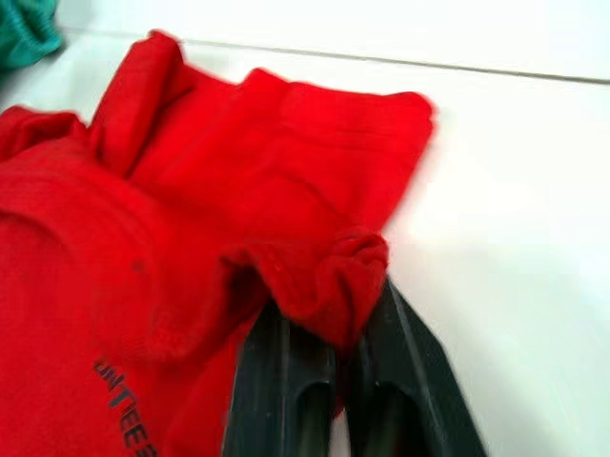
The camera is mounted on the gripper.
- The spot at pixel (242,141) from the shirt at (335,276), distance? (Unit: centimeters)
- 10.2 centimeters
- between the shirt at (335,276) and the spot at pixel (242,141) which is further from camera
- the spot at pixel (242,141)
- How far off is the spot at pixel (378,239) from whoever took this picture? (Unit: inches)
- 3.2 inches
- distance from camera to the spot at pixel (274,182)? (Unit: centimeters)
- 13.0 centimeters
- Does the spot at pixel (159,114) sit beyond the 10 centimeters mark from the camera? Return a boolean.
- true
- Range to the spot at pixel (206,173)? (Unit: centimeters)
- 15.1 centimeters
